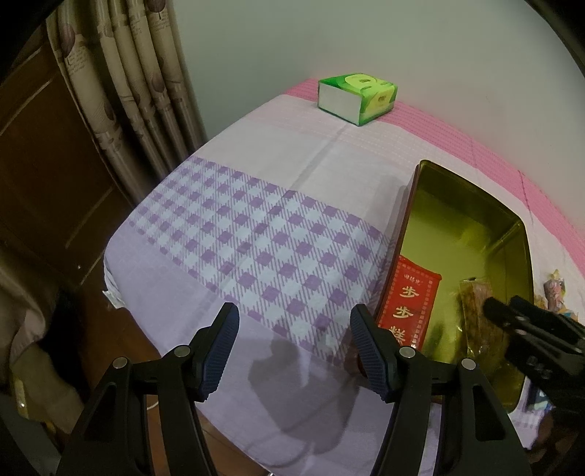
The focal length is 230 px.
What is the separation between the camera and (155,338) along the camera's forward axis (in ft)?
0.537

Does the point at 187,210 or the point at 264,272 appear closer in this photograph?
the point at 264,272

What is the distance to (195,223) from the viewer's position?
224mm

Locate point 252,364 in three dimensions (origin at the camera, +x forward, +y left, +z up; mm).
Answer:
(156, 32, -90)

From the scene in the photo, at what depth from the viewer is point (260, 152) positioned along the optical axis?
10.97 inches

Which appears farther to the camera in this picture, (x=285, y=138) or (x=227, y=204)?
(x=285, y=138)

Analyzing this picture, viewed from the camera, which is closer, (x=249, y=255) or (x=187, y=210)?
(x=249, y=255)

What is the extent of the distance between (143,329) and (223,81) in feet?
2.427

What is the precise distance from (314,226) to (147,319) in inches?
7.30

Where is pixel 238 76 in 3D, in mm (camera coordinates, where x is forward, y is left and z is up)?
(525, 167, 522)

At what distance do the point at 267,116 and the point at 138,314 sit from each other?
0.344 m

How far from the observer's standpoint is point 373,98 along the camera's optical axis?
0.286m

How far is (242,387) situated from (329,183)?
221 mm

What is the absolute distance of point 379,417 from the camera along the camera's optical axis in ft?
0.427

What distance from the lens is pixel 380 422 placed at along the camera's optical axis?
0.128m

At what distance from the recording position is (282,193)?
240mm

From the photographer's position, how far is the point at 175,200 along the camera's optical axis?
241mm

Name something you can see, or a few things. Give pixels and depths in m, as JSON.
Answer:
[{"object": "red packet", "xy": [410, 304], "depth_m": 0.168}, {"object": "tin", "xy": [472, 205], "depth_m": 0.210}, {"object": "green tissue box", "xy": [357, 97], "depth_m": 0.280}]
